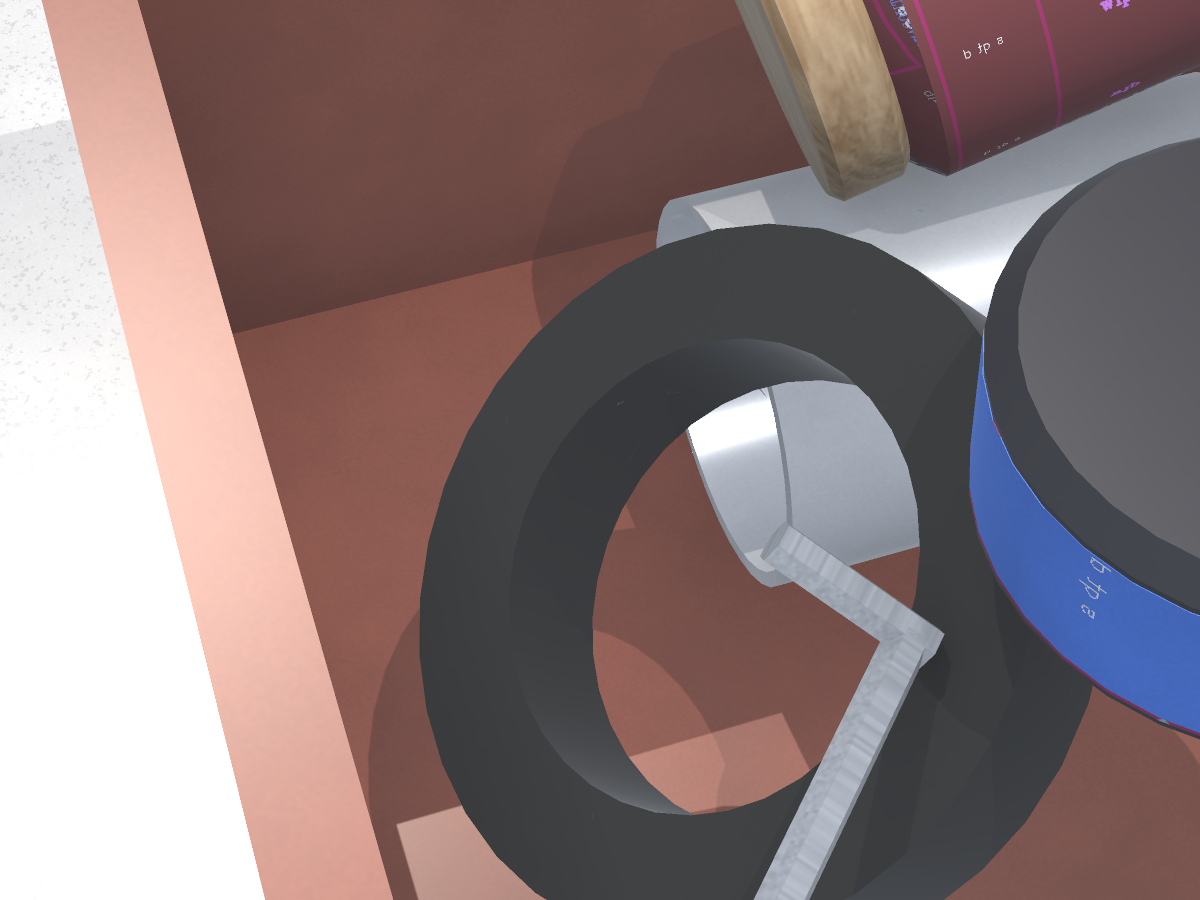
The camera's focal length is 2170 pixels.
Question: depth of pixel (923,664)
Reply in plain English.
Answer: 30.8 cm or so.

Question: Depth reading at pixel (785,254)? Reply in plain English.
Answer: I'd estimate 34.5 cm.

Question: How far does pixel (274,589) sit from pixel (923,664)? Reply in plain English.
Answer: Somewhere around 12.7 cm.

